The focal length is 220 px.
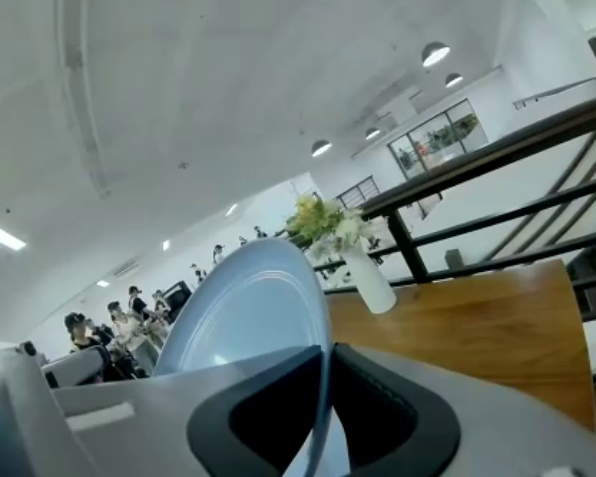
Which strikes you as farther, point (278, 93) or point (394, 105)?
point (394, 105)

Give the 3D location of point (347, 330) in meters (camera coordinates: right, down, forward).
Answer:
(0.151, 0.292, 0.639)

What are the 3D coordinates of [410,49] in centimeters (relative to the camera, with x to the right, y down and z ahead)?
(231.8, -426.0, 346.6)

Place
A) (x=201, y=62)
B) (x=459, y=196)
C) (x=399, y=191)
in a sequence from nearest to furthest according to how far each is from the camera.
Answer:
(x=399, y=191)
(x=459, y=196)
(x=201, y=62)

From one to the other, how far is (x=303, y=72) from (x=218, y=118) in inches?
70.58

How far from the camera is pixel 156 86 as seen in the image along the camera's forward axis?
7.787ft

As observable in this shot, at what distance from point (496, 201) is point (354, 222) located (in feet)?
6.42

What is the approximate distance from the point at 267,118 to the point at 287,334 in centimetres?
519.7

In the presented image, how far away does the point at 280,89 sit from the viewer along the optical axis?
3.77 meters

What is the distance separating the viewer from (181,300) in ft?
8.39

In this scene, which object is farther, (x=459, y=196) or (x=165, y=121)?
(x=165, y=121)

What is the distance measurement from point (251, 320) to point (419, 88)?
709.5 centimetres

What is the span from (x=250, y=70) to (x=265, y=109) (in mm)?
1202

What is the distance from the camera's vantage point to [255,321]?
18.4 cm

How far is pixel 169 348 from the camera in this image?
0.22 metres

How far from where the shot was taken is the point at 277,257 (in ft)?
0.56

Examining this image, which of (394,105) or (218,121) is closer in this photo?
(218,121)

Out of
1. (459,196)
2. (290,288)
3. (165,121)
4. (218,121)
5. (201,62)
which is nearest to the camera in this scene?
(290,288)

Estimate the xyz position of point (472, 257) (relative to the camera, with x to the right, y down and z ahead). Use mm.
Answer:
(1859, 201, 1866)

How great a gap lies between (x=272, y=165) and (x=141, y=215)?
3.16m

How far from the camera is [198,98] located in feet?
9.95

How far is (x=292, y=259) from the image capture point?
6.10 inches

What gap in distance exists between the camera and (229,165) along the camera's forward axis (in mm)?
4682
